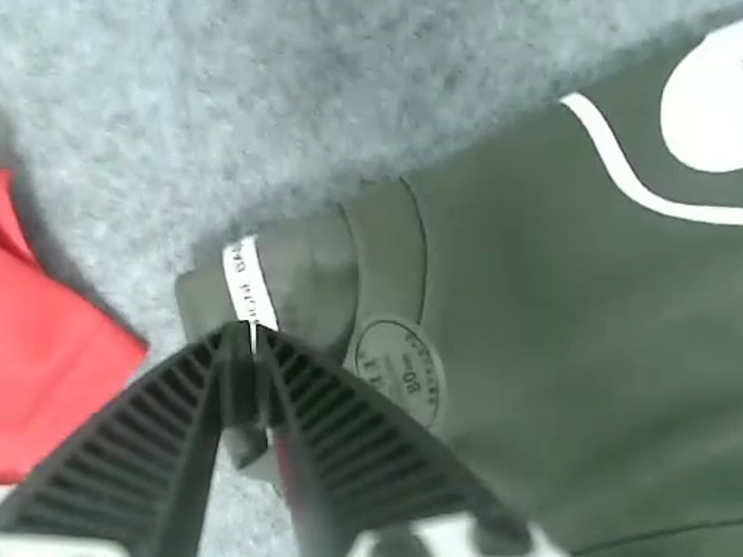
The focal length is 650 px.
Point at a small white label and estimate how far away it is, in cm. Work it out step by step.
Position in the image: (245, 288)
Endpoints: (229, 291), (264, 282)
Size in pixels = √((264 - 229)² + (291 - 282)²) = 36 px
True size ≈ 1.1 cm
Depth = focal length · true size / size in pixels = 650 · 1.1 / 36 = 19.9 cm
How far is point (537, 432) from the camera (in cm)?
19.5
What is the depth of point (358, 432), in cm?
9.7
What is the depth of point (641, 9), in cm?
18.3
